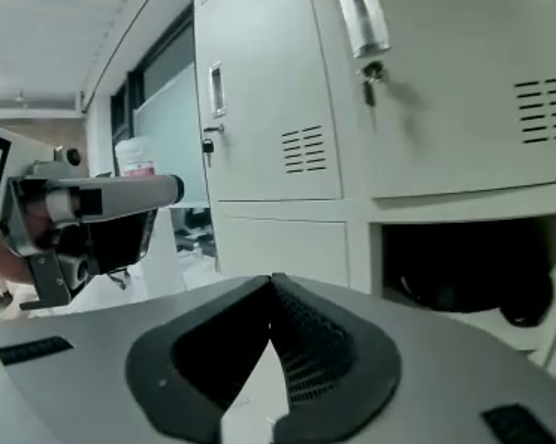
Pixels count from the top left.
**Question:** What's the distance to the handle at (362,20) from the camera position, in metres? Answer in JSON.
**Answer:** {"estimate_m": 0.188}

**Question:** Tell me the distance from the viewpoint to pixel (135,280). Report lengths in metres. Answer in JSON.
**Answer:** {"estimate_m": 1.444}

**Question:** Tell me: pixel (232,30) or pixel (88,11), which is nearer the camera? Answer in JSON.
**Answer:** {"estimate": "pixel (232,30)"}

